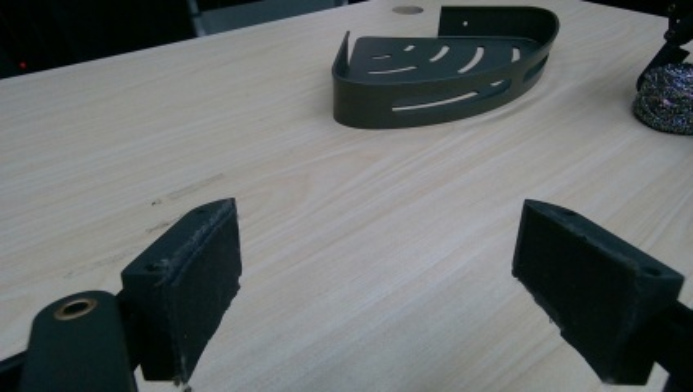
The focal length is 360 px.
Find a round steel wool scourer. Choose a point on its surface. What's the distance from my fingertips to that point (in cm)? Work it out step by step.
Where the fingertips would meet: pixel (376, 219), depth ≈ 11.4 cm
Round steel wool scourer: pixel (662, 105), depth ≈ 27.8 cm
Forward = object depth - fingertip depth = 27.8 - 11.4 = 16.4 cm
Right of the fingertips ≈ 24.0 cm
Down from the fingertips ≈ -7.9 cm
Straight-line distance = sqrt(forward^2 + right^2 + down^2) = sqrt(16.4^2 + 24.0^2 + (-7.9)^2) = 30.1 cm
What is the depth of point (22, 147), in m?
0.294
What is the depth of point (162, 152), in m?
0.283
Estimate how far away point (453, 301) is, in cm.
18.1
